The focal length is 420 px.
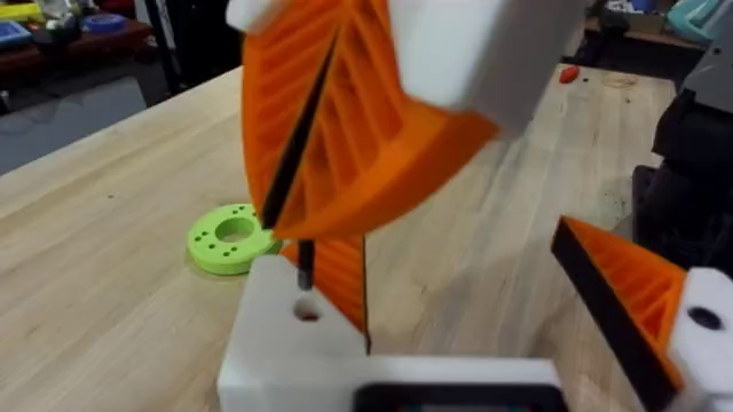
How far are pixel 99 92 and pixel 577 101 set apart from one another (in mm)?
1464

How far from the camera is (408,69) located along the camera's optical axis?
91 millimetres

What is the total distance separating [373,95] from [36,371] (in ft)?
1.166

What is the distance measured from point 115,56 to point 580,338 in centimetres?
161.4

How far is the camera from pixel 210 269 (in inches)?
15.20

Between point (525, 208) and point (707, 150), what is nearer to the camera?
point (707, 150)

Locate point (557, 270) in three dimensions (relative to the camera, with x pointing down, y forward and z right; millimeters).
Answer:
(58, 403, 187)

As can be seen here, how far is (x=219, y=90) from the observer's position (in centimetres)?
73.5

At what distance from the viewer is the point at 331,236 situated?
119 mm

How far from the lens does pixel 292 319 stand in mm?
102

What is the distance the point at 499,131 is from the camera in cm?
9.8

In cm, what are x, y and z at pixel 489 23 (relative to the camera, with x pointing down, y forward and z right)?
(-3.6, 8.0, 2.4)

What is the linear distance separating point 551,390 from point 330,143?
0.257 ft

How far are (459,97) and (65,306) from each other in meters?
0.406

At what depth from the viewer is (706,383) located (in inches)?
4.72

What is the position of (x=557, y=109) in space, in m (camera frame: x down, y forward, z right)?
(-0.167, 0.692, 0.322)

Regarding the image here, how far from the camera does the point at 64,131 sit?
1.378 m

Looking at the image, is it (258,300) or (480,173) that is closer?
(258,300)

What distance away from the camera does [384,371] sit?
9.1 cm

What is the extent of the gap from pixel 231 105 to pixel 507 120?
66.0cm

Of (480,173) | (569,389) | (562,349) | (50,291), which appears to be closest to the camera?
(569,389)

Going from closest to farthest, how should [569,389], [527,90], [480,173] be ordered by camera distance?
[527,90], [569,389], [480,173]

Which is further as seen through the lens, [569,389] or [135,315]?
[135,315]
